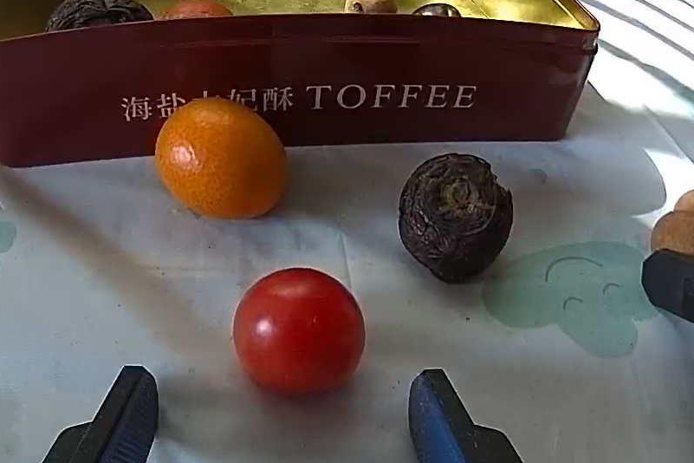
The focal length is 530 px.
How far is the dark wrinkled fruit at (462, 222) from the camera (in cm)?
15.3
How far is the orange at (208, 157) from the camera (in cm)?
15.5
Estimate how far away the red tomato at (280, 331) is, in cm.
11.6
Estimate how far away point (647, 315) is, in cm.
14.1
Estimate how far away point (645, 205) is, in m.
0.172
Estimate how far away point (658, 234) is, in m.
0.147
